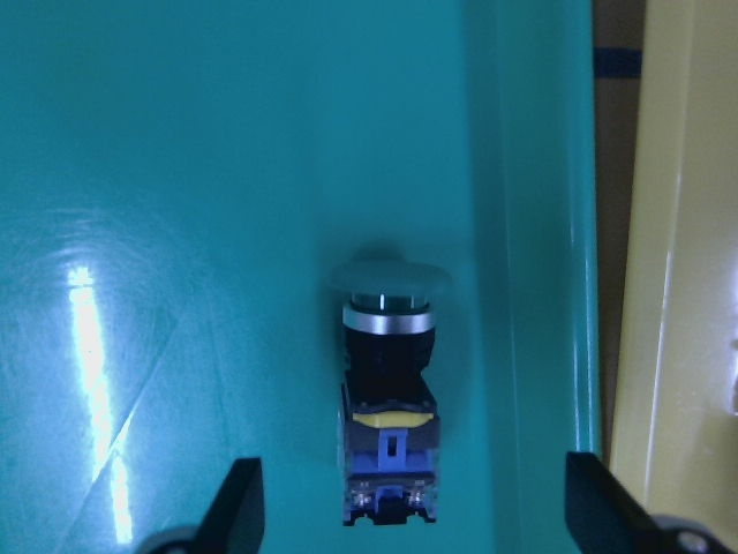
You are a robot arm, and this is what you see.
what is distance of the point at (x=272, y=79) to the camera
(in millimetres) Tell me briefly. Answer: The camera sees the point at (x=272, y=79) at a depth of 175mm.
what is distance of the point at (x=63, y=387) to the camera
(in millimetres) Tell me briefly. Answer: The camera sees the point at (x=63, y=387) at a depth of 186mm.
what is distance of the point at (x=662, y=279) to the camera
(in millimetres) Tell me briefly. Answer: The camera sees the point at (x=662, y=279) at a depth of 163mm.
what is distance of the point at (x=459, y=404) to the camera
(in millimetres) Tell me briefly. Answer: The camera sees the point at (x=459, y=404) at a depth of 197mm.
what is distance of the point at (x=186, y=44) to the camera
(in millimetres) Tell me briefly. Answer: The camera sees the point at (x=186, y=44) at a depth of 172mm.
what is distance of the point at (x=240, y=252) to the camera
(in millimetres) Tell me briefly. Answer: The camera sees the point at (x=240, y=252) at a depth of 183mm.
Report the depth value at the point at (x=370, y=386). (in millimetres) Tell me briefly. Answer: The distance between the lens and the point at (x=370, y=386) is 161mm.
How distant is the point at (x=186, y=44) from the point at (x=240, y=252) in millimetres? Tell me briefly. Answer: Between the point at (x=240, y=252) and the point at (x=186, y=44), the distance is 69mm.
